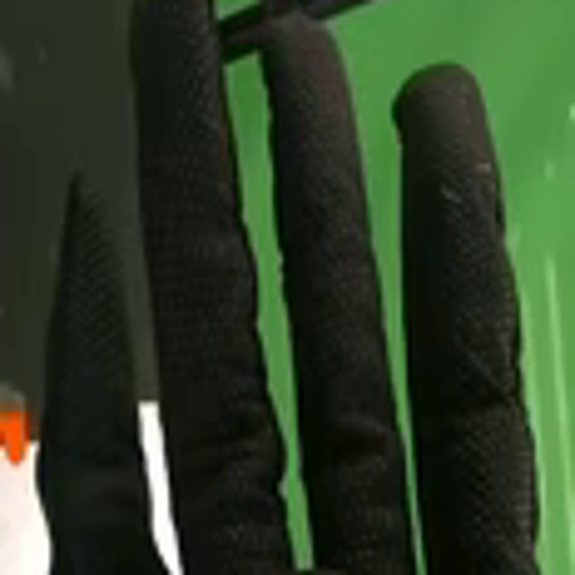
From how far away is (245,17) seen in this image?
1.599 feet

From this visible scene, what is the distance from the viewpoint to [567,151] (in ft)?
3.357

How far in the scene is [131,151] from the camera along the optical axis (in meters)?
0.331

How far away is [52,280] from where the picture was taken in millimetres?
249

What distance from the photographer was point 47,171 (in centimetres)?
25.5

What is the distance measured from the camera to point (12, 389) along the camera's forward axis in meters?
0.218

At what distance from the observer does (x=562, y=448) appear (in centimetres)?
110.1

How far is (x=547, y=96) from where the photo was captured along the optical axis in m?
1.016

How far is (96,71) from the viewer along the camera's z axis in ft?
1.000
